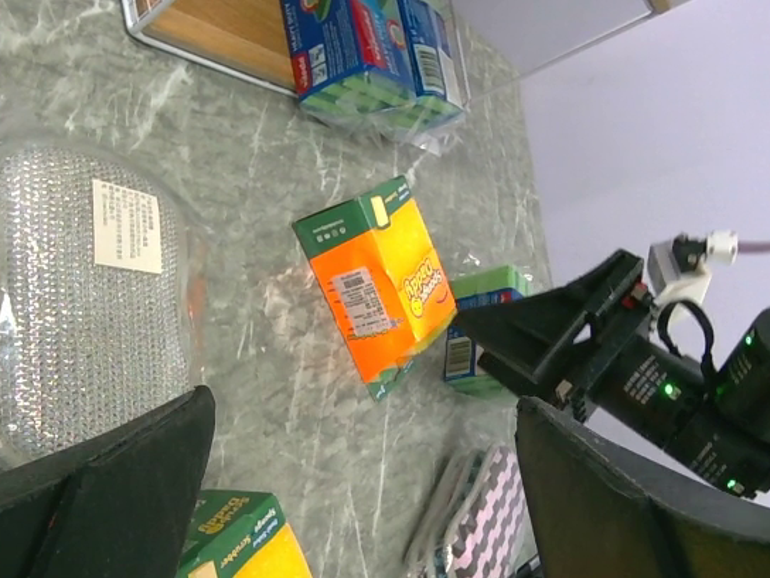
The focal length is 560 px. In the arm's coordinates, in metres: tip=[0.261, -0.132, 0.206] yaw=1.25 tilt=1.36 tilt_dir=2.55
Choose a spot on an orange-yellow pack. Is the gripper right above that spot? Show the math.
Orange-yellow pack: at (368, 248)
Where the gripper would land: (52, 459)
Error right in the picture ≈ 0.154 m
Error up in the picture ≈ 0.162 m
Picture right, in the arm's axes = (cos(yaw), sin(yaw)) = (cos(1.25), sin(1.25)) = (0.315, 0.949)
Picture up, in the arm's axes = (-sin(yaw), cos(yaw)) = (-0.949, 0.315)
Move = error right × picture right + error up × picture up = 0.154 × (0.315, 0.949) + 0.162 × (-0.949, 0.315) = (-0.105, 0.197) m
Target = tip + move = (0.261, -0.132) + (-0.105, 0.197) = (0.156, 0.065) m
Length of the move = √((-0.105)² + 0.197²) = 0.223 m
Lined up (within 0.02 m)? 0.223 ≥ 0.02, so no
